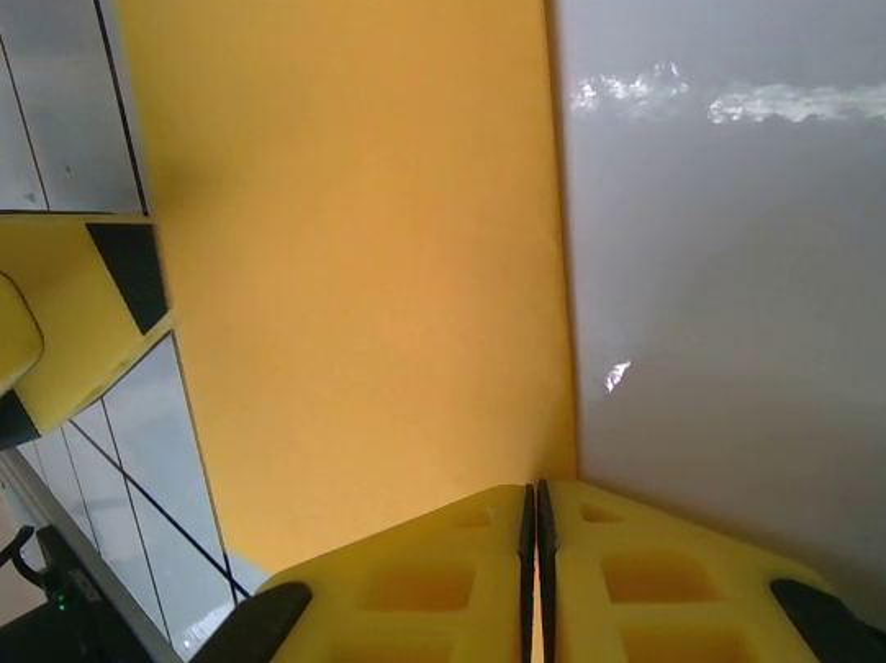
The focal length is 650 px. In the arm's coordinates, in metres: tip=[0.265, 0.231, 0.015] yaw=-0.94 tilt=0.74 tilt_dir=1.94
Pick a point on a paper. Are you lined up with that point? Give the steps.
Paper: pixel (328, 205)
Going straight down, the gripper lands at: (549, 507)
Offset right in the picture: about -0.044 m
Offset up in the picture: about 0.040 m
Picture right, in the arm's axes = (cos(yaw), sin(yaw)) = (cos(-0.94), sin(-0.94)) = (0.590, -0.808)
Picture up, in the arm's axes = (-sin(yaw), cos(yaw)) = (0.808, 0.590)
Move = offset right * picture right + offset up * picture up = -0.044 * (0.590, -0.808) + 0.040 * (0.808, 0.590) = (0.006, 0.059) m
Goal = tip + move = (0.265, 0.231) + (0.006, 0.059) = (0.271, 0.290) m
Distance to move = sqrt(0.006^2 + 0.059^2) = 0.059 m
Lined up (within 0.02 m)? 0.059 >= 0.02, so no
